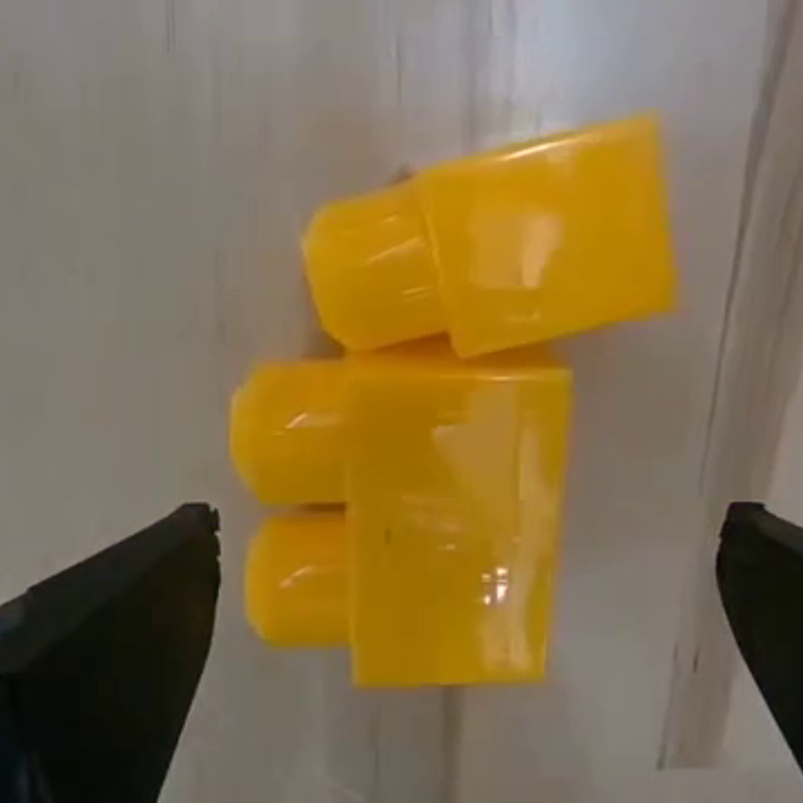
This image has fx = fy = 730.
### What lateral correction lines the TCP up with the yellow block located at 502,253? (Unit: cm) Just the number. Use signs: + is right.
0.5

### As viewed from the wrist camera, by how much is the yellow block located at 502,253 above or below the gripper's line? (Unit: cm) Just the number. Positive means down.
-3.9

### Moving forward 0.85 centimeters along where it's aimed, does the hand stay short of the yellow block located at 502,253?
yes

